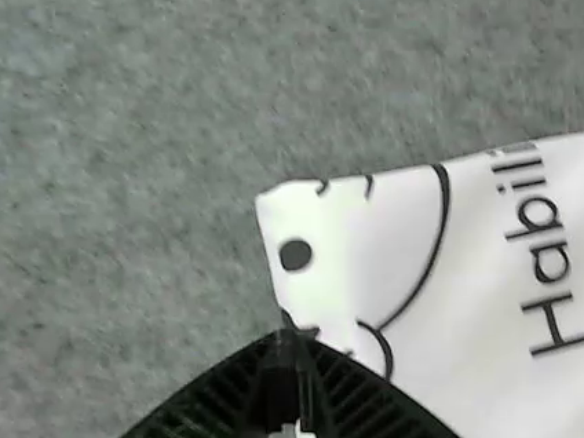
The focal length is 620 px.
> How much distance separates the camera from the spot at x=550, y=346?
19.0 cm.
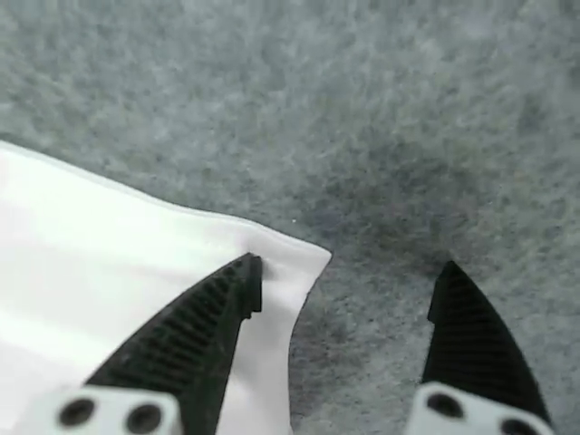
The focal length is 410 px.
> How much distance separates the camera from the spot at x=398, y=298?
12.7 cm.
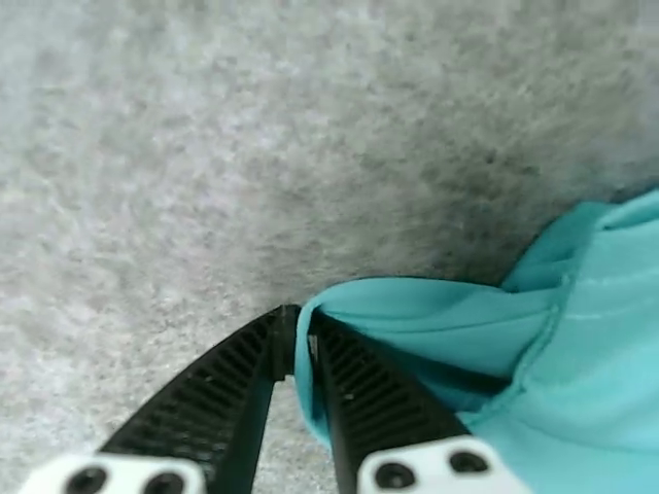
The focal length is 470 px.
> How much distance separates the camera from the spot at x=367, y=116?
9.3 cm.
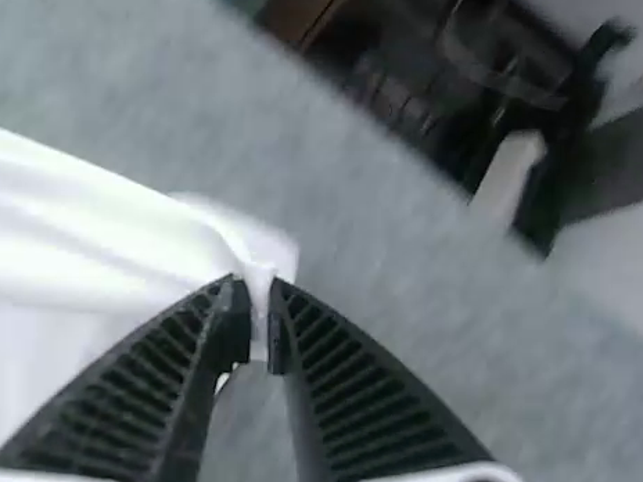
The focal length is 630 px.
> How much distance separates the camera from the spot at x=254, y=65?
33.5 cm.
